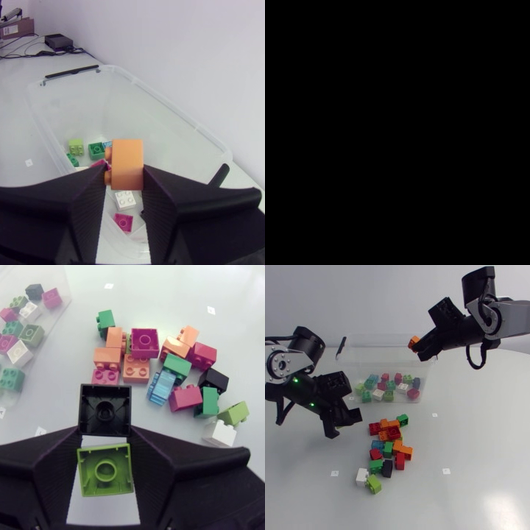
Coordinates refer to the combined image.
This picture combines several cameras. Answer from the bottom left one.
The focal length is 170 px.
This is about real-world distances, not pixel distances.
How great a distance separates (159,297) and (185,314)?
5.4cm

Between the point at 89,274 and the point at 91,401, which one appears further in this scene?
the point at 89,274

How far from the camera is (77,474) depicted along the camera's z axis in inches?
7.27

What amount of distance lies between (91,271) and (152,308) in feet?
0.57

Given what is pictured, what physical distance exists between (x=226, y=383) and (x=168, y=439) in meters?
0.15

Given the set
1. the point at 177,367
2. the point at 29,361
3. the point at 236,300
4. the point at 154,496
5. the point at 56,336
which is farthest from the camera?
the point at 236,300

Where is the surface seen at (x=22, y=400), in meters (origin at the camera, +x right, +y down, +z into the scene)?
(-0.161, 0.006, 0.208)

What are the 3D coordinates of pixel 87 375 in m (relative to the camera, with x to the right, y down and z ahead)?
(-0.061, -0.029, 0.217)

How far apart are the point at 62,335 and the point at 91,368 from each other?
0.265ft

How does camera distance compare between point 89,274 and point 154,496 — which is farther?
point 89,274

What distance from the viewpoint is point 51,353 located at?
22.7 cm

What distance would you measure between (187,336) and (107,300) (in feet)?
0.51

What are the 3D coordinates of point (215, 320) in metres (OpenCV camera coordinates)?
(0.151, -0.127, 0.243)

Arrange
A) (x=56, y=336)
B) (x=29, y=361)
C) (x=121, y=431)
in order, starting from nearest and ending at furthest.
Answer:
(x=121, y=431), (x=29, y=361), (x=56, y=336)

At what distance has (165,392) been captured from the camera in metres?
0.18

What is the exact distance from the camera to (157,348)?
183mm

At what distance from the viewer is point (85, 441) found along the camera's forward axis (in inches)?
7.72

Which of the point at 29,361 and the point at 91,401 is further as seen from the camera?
the point at 29,361

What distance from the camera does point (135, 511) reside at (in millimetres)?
175

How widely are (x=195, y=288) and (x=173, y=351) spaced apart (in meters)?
0.19

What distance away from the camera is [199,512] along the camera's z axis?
3.7cm

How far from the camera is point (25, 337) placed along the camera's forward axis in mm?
179

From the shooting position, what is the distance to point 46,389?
8.36 inches
